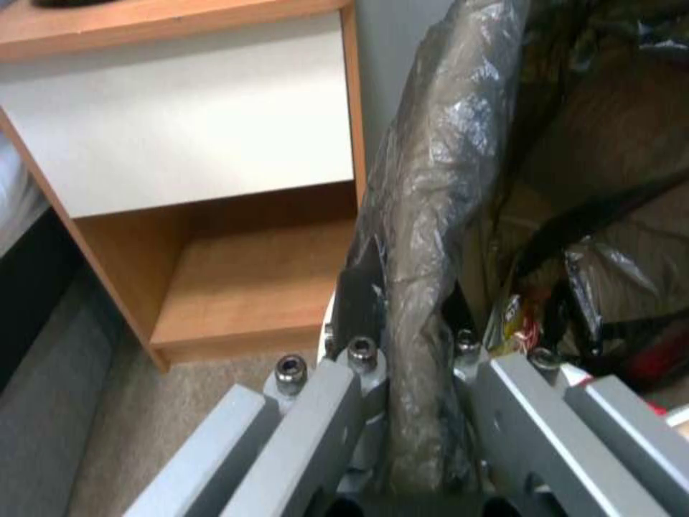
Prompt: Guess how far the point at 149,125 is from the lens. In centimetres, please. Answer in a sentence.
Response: The camera is separated from the point at 149,125 by 35.5 cm.

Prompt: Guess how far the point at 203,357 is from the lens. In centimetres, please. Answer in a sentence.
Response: The camera is separated from the point at 203,357 by 60.3 cm.

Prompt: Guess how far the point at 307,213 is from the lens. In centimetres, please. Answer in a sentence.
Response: The camera is separated from the point at 307,213 by 70.3 cm.

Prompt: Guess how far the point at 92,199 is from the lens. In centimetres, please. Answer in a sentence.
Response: The camera is separated from the point at 92,199 by 39.8 cm.

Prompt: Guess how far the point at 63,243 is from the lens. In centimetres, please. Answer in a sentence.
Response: The camera is separated from the point at 63,243 by 48.4 cm.

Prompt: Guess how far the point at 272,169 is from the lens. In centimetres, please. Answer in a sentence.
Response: The camera is separated from the point at 272,169 by 38.8 cm.

